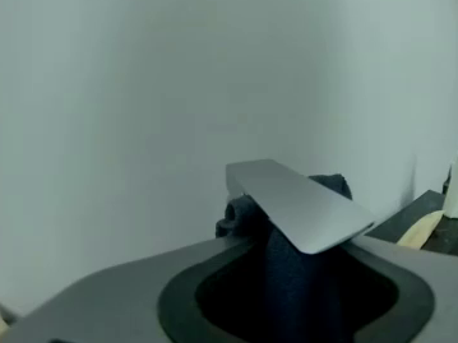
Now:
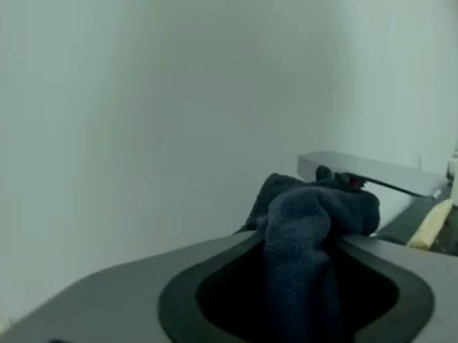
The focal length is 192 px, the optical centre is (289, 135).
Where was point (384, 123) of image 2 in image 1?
[368, 125]
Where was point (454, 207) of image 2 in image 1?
[446, 218]
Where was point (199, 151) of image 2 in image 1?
[138, 157]
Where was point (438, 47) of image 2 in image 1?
[441, 44]
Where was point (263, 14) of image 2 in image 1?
[208, 12]
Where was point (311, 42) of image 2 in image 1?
[269, 38]
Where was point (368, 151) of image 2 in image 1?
[344, 156]
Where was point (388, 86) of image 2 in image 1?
[374, 85]
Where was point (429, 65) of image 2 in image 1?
[429, 63]
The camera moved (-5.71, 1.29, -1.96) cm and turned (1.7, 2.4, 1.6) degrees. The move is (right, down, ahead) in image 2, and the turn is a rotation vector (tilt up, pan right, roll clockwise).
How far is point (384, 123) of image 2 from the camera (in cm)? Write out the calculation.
In image 1: (368, 125)
Lens distortion: too large to triangulate
Estimated depth: about 33.3 cm
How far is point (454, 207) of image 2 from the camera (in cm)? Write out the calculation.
In image 1: (446, 218)
Lens distortion: too large to triangulate
Estimated depth: about 34.7 cm
